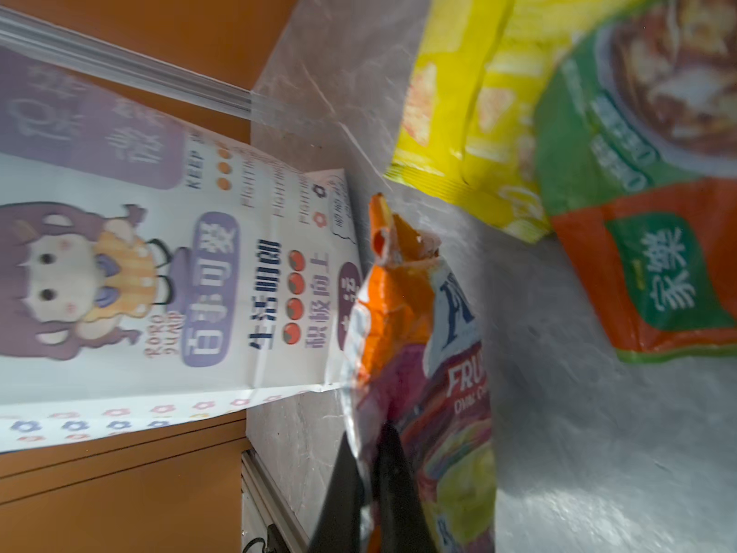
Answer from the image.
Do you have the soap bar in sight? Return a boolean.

False

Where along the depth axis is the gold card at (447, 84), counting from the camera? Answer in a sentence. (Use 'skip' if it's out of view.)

skip

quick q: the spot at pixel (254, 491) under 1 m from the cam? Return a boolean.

True

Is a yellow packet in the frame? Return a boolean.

True

